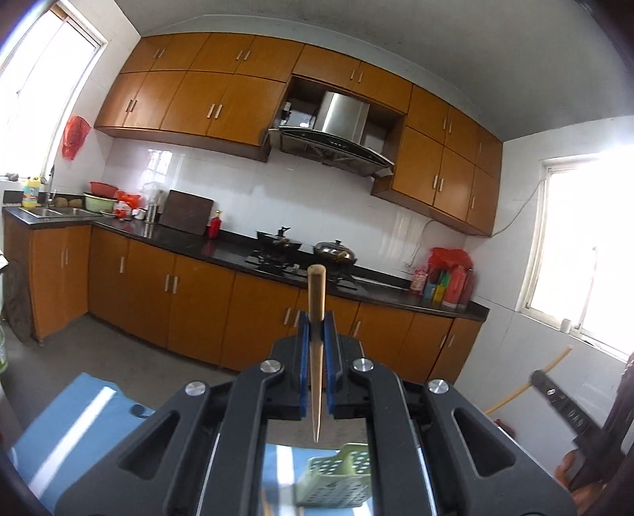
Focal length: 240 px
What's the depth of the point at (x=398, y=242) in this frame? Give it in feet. About 6.5 ft.
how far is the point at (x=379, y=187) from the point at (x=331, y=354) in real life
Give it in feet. About 5.9 ft.
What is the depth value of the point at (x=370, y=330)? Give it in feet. About 4.8 ft.
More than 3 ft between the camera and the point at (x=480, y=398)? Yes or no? Yes.
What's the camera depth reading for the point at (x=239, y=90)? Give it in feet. About 4.2 ft.
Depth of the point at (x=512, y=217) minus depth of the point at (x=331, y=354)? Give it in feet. About 4.7 ft.
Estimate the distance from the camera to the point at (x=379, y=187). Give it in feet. About 5.7 ft.
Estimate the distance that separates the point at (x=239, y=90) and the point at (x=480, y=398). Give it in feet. About 9.2 ft.
